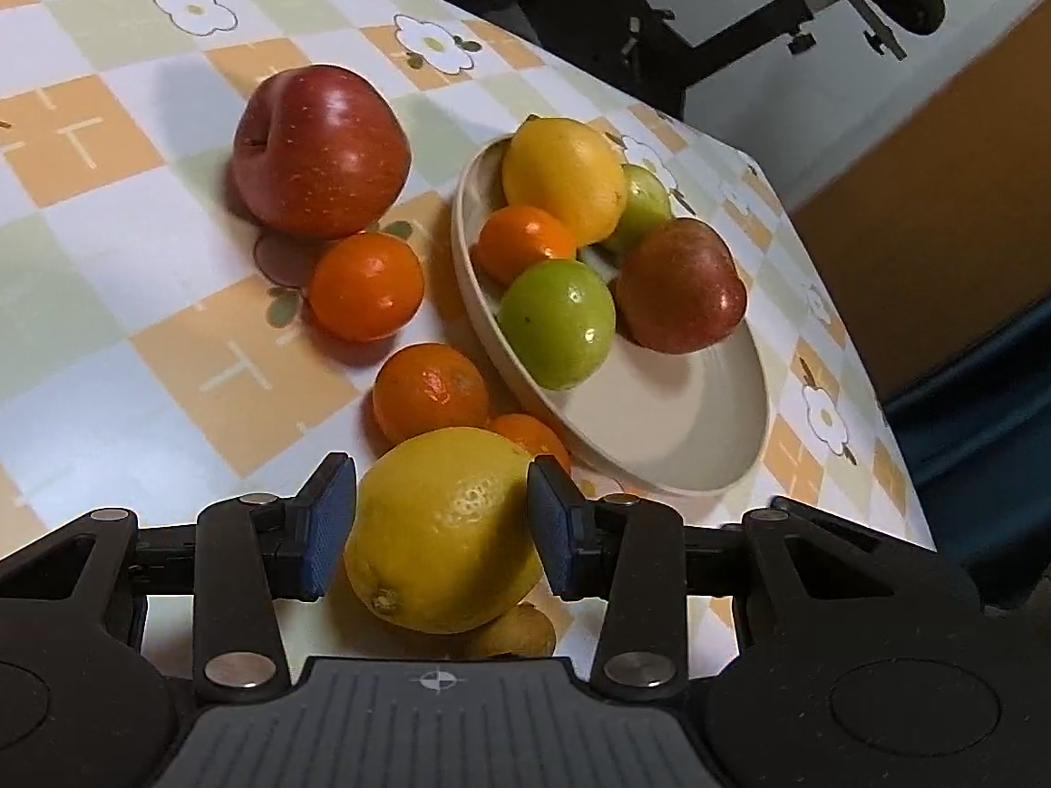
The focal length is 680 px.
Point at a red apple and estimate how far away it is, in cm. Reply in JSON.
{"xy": [319, 149], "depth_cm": 20.3}
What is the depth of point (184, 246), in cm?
21.8
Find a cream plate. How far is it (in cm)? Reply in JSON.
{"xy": [677, 423], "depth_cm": 31.0}
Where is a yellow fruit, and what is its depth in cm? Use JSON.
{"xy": [441, 554], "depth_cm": 14.2}
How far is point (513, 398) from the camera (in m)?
0.260
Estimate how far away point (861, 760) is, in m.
0.041
